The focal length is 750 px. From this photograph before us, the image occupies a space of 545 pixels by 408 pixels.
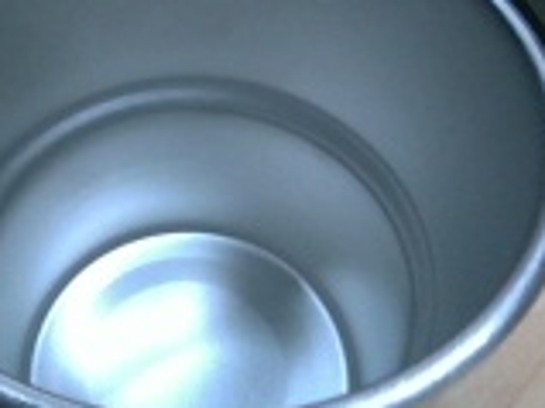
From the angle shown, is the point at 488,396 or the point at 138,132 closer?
the point at 138,132

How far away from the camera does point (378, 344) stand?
117mm

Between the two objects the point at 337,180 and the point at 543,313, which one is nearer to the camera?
the point at 337,180

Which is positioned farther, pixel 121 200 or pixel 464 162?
pixel 121 200

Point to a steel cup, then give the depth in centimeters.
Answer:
(203, 207), 13.5 centimeters

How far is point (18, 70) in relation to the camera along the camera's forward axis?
0.103m

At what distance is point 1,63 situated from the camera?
0.099m

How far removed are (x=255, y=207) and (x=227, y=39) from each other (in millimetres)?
32

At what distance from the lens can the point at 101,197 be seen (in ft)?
0.416

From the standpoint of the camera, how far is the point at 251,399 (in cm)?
12.2

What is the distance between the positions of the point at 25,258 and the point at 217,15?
0.050m

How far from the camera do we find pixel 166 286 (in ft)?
0.438

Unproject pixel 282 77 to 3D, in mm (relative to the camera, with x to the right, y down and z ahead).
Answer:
(1, -20, 118)

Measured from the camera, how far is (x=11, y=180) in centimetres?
11.1

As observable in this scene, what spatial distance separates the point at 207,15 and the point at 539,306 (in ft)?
0.321

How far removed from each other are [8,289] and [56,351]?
0.047 feet

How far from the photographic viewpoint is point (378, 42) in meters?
0.106

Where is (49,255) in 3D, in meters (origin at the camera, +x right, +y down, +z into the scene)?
(-0.038, 0.009, 0.124)
